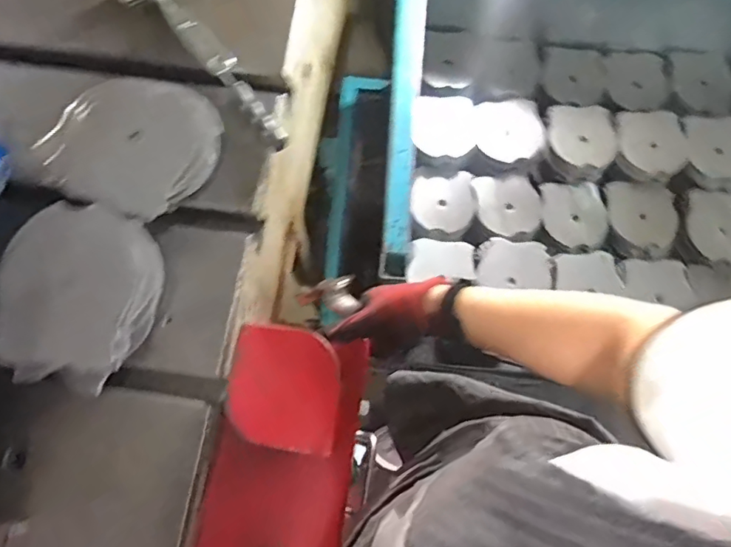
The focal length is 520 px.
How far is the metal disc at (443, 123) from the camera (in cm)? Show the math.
Opposite edges: (444, 96), (444, 159)
Real size ≈ 13.4 cm
Size in pixels = 159 - 96 = 63 px
Distance = focal length × real size / size in pixels = 520 × 13.4 / 63 = 110.6 cm
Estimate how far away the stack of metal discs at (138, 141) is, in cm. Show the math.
Opposite edges: (31, 150), (221, 150)
Real size ≈ 21.5 cm
Size in pixels = 221 - 31 = 190 px
Distance = focal length × real size / size in pixels = 520 × 21.5 / 190 = 58.8 cm
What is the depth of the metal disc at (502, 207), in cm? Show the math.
Opposite edges: (476, 207), (541, 207)
Real size ≈ 13.2 cm
Size in pixels = 541 - 476 = 65 px
Distance = focal length × real size / size in pixels = 520 × 13.2 / 65 = 105.6 cm
